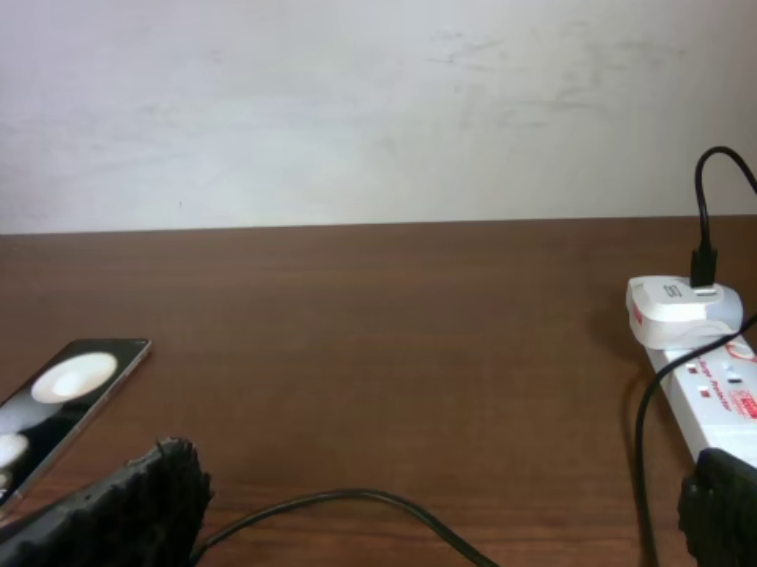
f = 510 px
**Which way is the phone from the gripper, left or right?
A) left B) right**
A

